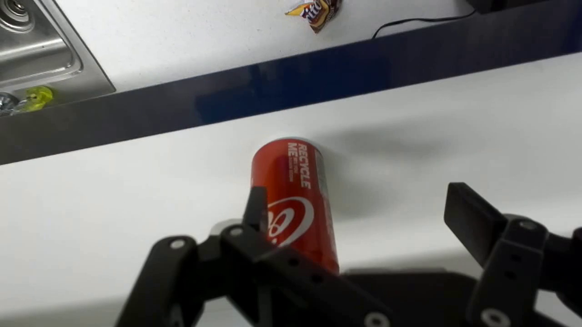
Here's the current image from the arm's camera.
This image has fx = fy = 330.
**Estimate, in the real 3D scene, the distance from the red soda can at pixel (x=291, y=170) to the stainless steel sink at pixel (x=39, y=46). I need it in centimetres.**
108.7 centimeters.

